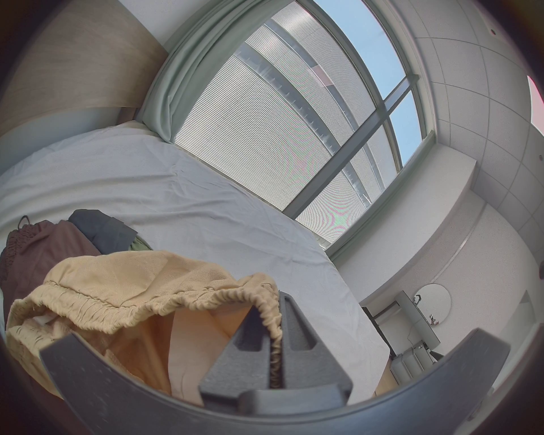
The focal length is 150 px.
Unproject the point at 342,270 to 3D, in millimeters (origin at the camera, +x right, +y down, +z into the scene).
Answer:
(1027, 753, 1933)

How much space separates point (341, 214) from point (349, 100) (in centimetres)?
134.0

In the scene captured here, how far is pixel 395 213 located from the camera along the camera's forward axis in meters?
1.665

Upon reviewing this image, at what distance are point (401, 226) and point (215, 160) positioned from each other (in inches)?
91.08

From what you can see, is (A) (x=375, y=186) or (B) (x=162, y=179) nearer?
(B) (x=162, y=179)

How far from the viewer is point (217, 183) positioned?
0.887m

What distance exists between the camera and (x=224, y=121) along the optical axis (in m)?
0.924

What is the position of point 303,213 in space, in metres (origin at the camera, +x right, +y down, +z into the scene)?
(0.352, -0.047, 1.609)

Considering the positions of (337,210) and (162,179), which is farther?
(337,210)

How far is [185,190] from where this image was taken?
56.4cm

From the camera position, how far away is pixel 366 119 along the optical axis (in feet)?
4.140

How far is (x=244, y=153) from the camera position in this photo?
1.125m

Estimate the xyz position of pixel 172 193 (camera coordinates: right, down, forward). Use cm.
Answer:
(-37.1, -9.1, 48.2)

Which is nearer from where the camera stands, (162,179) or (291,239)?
(162,179)

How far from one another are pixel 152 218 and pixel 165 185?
0.201m

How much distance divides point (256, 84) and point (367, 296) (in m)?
2.537

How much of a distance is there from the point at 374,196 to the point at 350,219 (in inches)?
20.25

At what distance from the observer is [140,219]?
30.6 centimetres

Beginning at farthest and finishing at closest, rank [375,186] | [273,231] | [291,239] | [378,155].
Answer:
1. [375,186]
2. [378,155]
3. [291,239]
4. [273,231]

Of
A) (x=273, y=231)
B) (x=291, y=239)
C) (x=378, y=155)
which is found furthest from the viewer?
(x=378, y=155)

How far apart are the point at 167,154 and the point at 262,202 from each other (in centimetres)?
80.3

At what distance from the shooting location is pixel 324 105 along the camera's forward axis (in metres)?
1.065

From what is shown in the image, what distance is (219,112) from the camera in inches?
34.22
